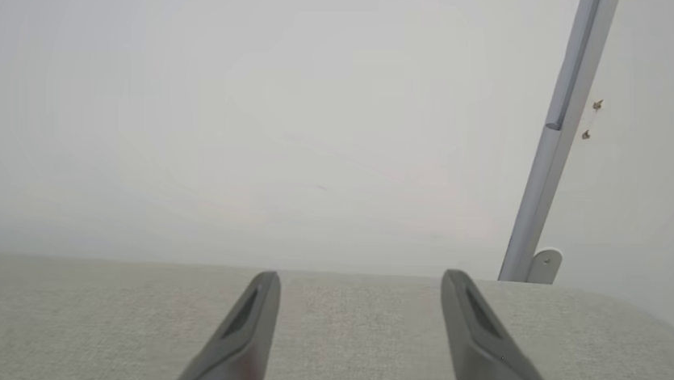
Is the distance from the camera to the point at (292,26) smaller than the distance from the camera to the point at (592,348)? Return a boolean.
False
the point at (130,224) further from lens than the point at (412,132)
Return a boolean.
True
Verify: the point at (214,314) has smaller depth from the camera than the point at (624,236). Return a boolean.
True
